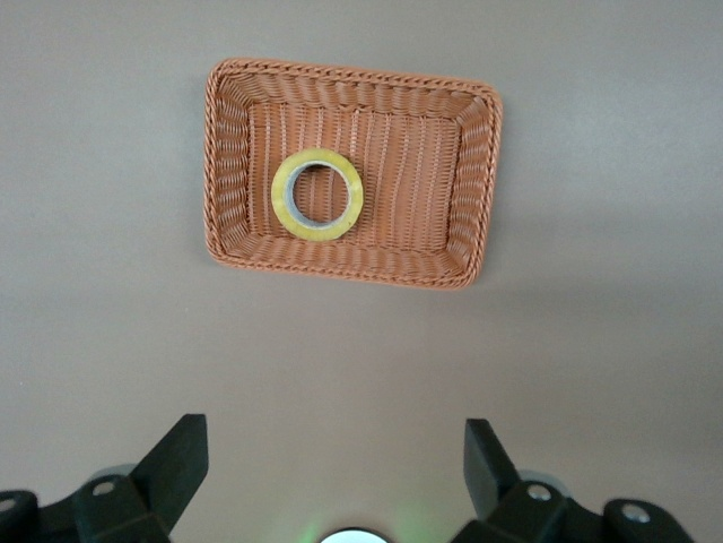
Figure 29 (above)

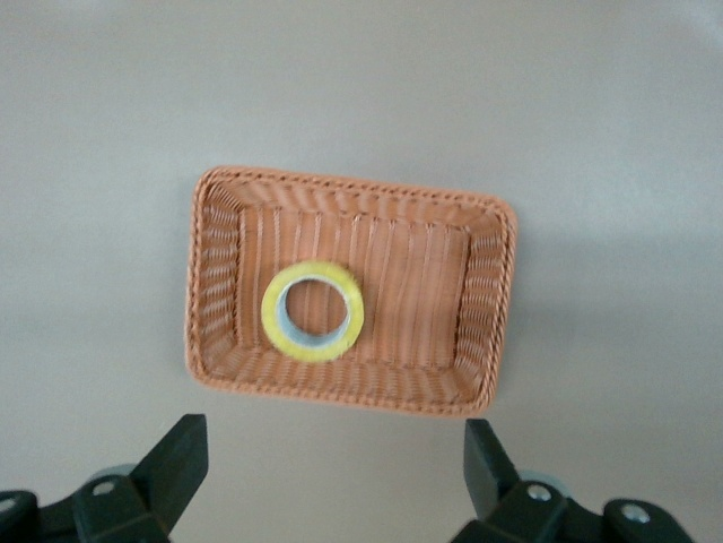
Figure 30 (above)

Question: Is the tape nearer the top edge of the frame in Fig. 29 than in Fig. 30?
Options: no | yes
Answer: yes

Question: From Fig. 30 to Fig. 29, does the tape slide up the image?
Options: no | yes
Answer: yes

